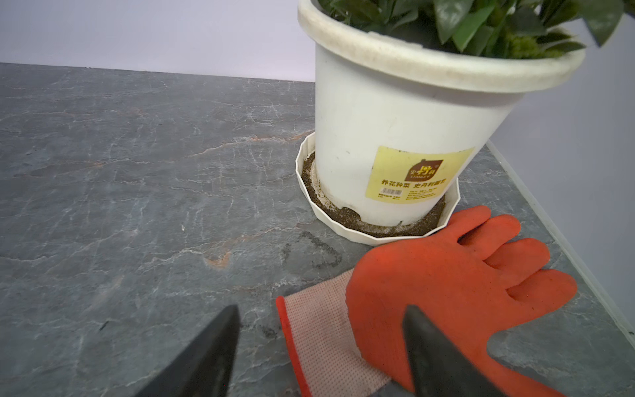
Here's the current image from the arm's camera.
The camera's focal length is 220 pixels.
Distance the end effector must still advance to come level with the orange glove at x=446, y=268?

About 6.1 centimetres, forward only.

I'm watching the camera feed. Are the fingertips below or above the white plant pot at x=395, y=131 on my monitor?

The fingertips appear below the white plant pot at x=395, y=131 in the shot.

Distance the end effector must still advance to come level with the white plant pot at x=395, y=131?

About 6.5 centimetres, forward only.

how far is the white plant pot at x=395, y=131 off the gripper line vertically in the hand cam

Nudge it 5.9 centimetres up.

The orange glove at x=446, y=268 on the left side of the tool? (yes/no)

No

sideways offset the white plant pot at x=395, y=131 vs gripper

4.4 centimetres to the right to line up with the white plant pot at x=395, y=131.

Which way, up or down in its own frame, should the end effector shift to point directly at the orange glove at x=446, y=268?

In the gripper frame, the vertical direction toward the orange glove at x=446, y=268 is down.

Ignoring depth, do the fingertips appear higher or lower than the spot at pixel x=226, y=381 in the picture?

In the picture, the fingertips appear higher than the spot at pixel x=226, y=381.

